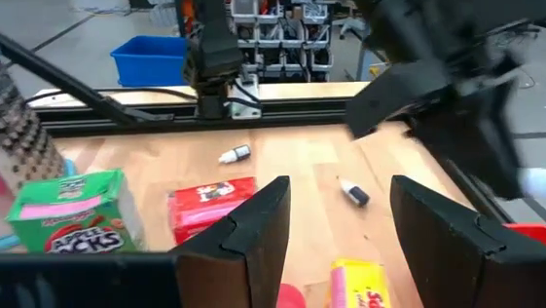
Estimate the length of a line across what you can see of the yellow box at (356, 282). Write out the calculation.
Physical size ≈ 3.6 cm
Edge pixels: (331, 282), (386, 282)
Apparent size = 386 − 331 = 55 px
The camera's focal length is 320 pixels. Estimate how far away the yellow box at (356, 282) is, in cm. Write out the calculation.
Depth = focal length × physical size ÷ apparent size = 320 × 3.6 ÷ 55 = 20.9 cm
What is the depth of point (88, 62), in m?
2.584
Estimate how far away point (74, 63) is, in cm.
255.1
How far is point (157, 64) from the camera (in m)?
2.013
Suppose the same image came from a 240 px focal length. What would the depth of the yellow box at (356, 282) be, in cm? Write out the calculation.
Depth = focal length × physical size ÷ apparent size = 240 × 3.6 ÷ 55 = 15.7 cm
